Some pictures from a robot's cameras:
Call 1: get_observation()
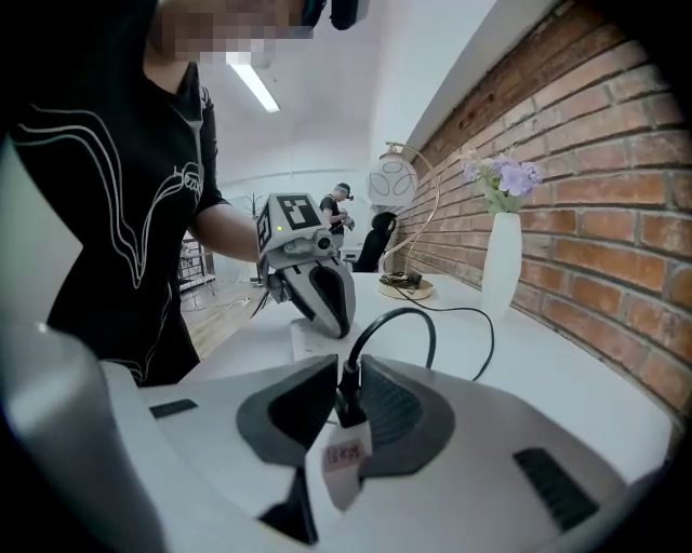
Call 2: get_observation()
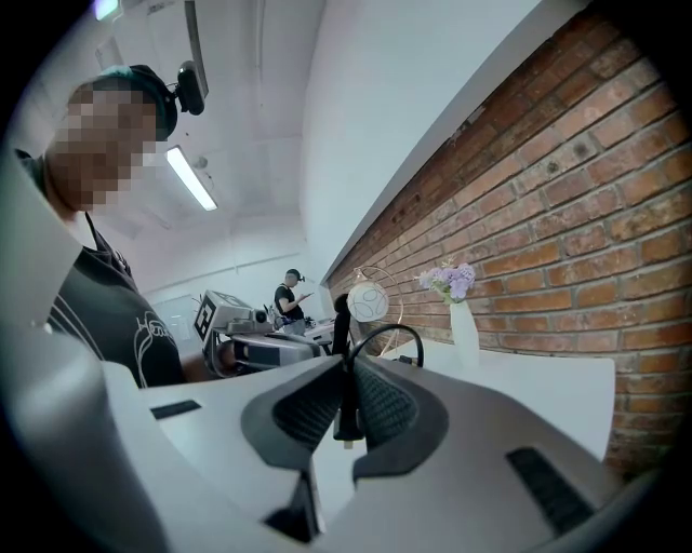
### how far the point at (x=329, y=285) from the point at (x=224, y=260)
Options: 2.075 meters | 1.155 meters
2.075 meters

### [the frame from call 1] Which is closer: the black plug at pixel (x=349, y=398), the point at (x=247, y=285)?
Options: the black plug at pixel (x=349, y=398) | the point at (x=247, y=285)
the black plug at pixel (x=349, y=398)

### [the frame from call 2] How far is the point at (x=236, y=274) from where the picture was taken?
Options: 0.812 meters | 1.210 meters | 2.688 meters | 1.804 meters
2.688 meters

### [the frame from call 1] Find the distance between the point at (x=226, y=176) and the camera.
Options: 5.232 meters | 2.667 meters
2.667 meters

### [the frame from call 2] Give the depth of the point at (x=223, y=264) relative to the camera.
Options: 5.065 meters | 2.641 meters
2.641 meters

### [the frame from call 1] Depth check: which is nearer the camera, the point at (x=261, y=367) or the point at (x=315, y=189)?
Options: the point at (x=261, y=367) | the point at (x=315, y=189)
the point at (x=261, y=367)

